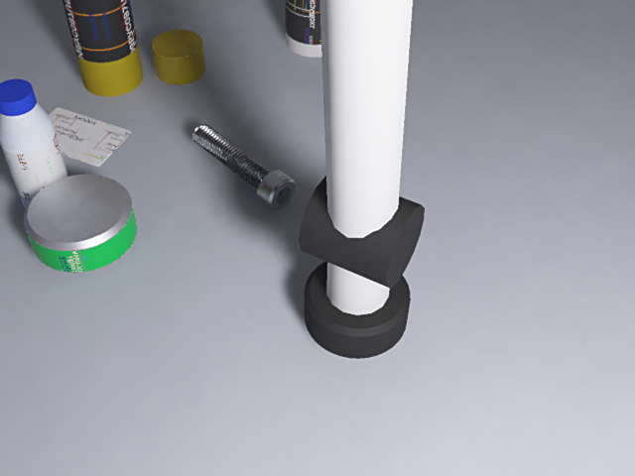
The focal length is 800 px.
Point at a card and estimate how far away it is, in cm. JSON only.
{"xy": [85, 136], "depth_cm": 74.5}
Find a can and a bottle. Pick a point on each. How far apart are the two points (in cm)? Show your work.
Can: pixel (80, 223), depth ≈ 62.2 cm
Bottle: pixel (28, 140), depth ≈ 62.1 cm
Difference in the image plane ≈ 7.7 cm
Depth difference = 62.2 − 62.1 = 0.1 cm
Total distance = √(difference in the image plane² + depth difference²) = √(7.7² + 0.1²) = 7.7 cm
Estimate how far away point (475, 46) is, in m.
0.854
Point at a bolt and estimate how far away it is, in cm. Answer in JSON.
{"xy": [247, 169], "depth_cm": 68.6}
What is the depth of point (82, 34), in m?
0.737
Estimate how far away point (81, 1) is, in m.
0.710
